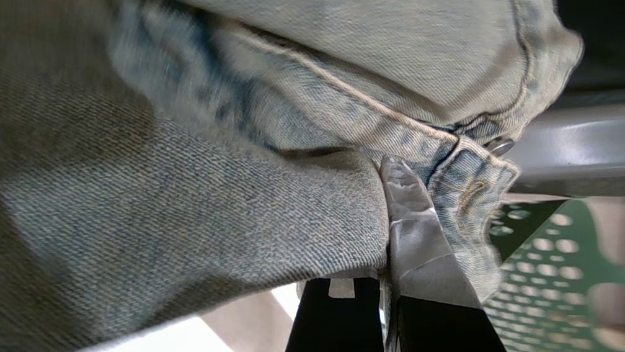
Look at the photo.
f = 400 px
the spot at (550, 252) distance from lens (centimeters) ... 53
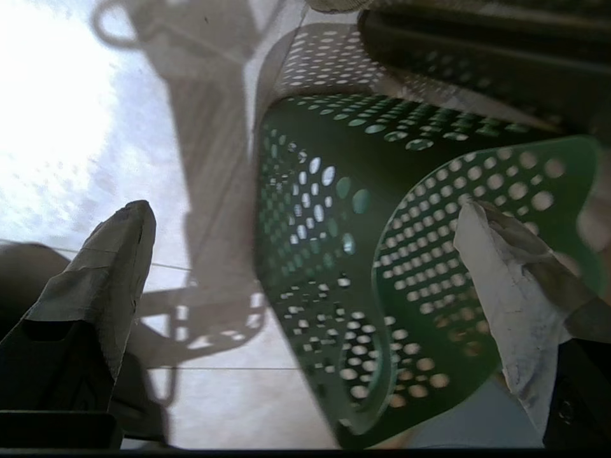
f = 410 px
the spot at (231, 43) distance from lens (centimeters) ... 49
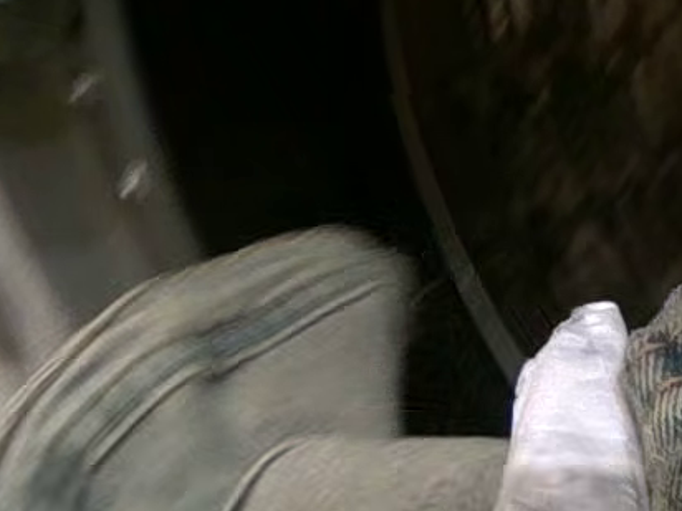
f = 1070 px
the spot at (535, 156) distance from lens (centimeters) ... 53
